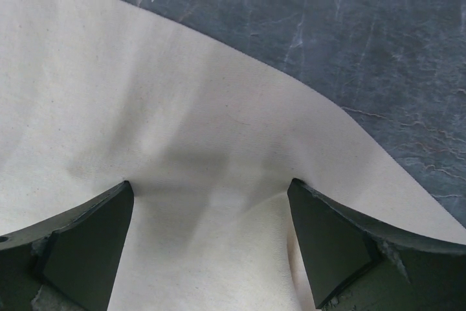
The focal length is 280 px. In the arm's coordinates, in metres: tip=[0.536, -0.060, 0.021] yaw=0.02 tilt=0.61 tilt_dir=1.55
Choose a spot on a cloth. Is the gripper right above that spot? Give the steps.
Cloth: at (97, 97)
Spot straight below the gripper: (210, 183)
Error right in the picture ≈ -0.057 m
Error up in the picture ≈ 0.048 m
Picture right, in the arm's axes = (cos(yaw), sin(yaw)) = (cos(0.02), sin(0.02)) = (1.000, 0.020)
Picture up, in the arm's axes = (-sin(yaw), cos(yaw)) = (-0.020, 1.000)
Move = error right × picture right + error up × picture up = -0.057 × (1.000, 0.020) + 0.048 × (-0.020, 1.000) = (-0.058, 0.047) m
Target = tip + move = (0.536, -0.060) + (-0.058, 0.047) = (0.478, -0.013) m
Length of the move = √((-0.058)² + 0.047²) = 0.075 m
Lined up (within 0.02 m)? 0.075 ≥ 0.02, so no
